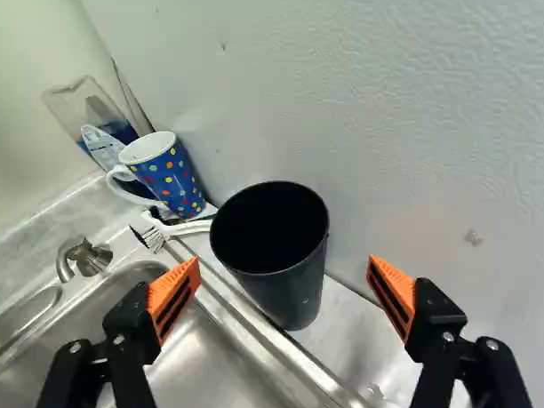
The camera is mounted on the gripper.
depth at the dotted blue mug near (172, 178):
0.353 meters
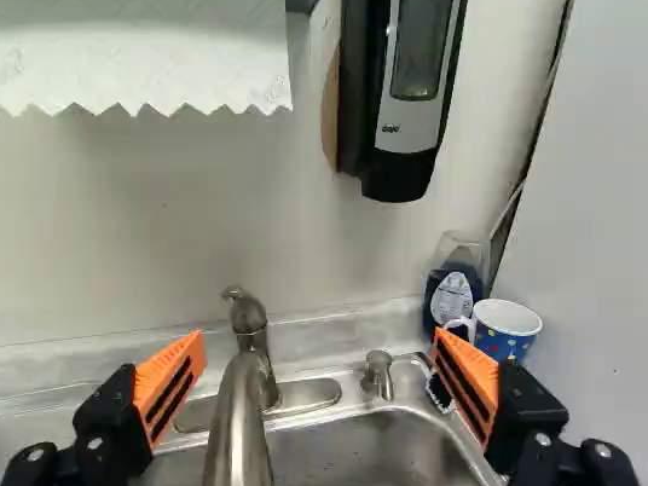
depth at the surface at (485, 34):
0.412 meters
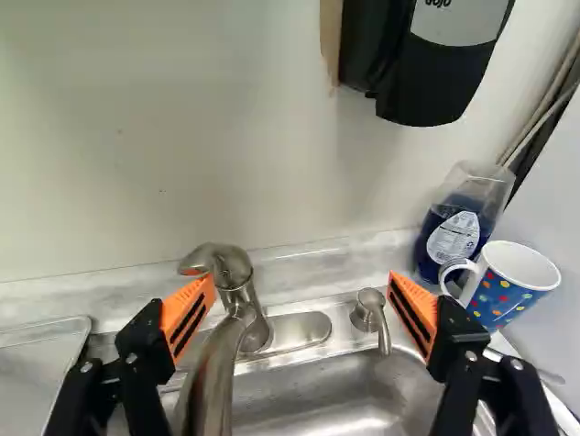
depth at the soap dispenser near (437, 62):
0.169 meters
